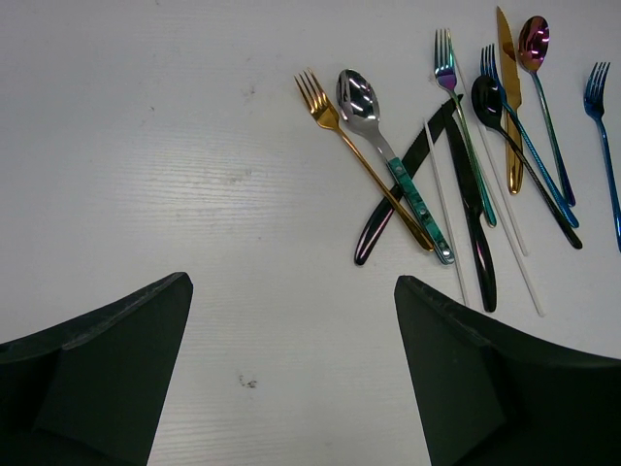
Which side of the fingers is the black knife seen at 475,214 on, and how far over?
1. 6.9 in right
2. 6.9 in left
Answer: 1
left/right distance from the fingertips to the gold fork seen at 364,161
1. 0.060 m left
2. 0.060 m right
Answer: 2
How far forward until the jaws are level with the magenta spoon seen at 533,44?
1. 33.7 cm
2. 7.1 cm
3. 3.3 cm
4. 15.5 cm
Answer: 1
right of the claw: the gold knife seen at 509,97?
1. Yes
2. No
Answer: 1
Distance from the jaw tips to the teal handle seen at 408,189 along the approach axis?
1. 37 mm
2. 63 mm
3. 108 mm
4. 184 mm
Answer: 4
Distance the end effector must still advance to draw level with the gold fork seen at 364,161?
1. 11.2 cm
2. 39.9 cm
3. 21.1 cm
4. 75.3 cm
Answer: 3
